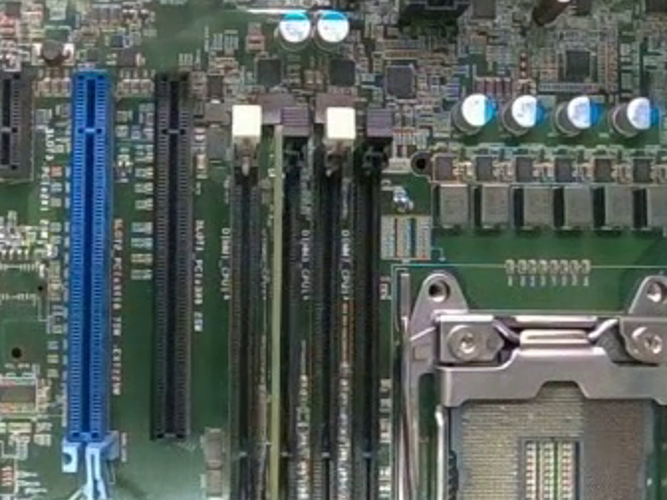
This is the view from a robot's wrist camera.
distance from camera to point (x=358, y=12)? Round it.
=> Its depth is about 0.20 m.
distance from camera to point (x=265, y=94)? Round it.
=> Its depth is about 0.20 m.
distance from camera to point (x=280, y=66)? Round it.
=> Its depth is about 0.20 m.
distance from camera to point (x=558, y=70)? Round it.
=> Its depth is about 0.21 m.
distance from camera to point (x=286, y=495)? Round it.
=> Its depth is about 0.20 m.
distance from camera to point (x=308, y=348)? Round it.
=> Its depth is about 0.20 m.
